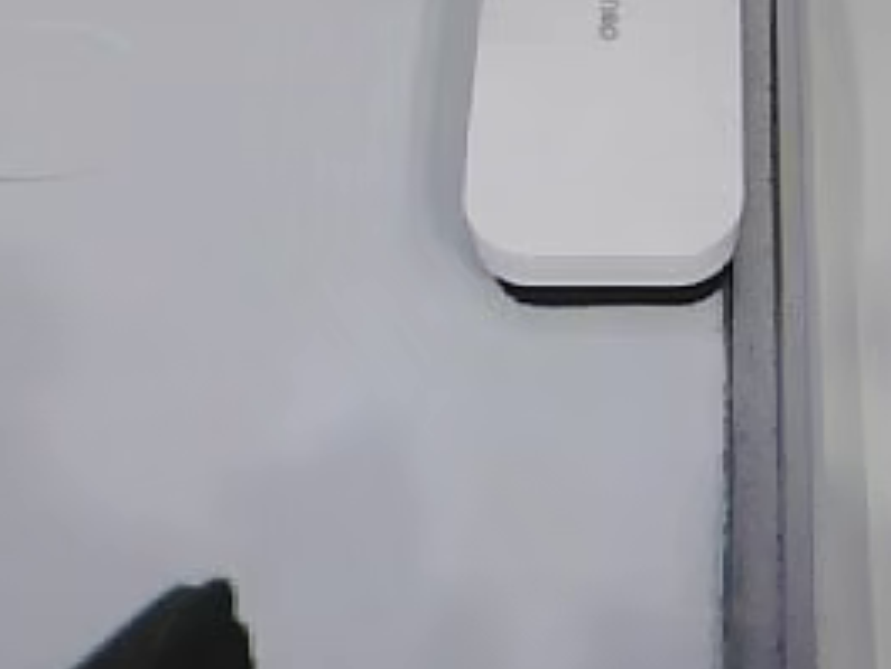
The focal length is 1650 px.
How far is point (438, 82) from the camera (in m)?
0.416
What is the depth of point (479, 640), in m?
0.325
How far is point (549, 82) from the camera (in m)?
0.374
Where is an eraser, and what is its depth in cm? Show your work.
Position in the image: (603, 79)
Edge pixels: (472, 75), (741, 75)
Span in the image = 741 − 472 = 269 px
Physical span ≈ 6.1 cm
Distance from the camera = focal length × physical span ÷ span in the image = 1650 × 6.1 ÷ 269 = 37.4 cm
